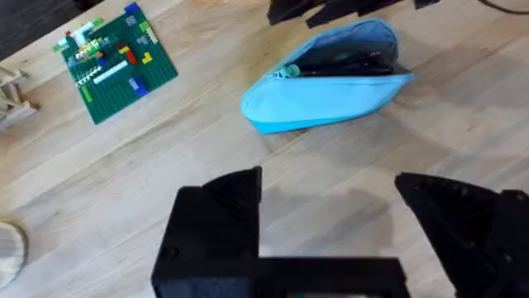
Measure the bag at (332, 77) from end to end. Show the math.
Real size ≈ 22.8 cm
Endpoints: (246, 117), (397, 49)
Size in the image = √((397 − 246)² + (117 − 49)²) = 166 px
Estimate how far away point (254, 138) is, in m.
0.468
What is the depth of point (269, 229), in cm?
43.8
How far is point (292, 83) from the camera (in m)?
0.378
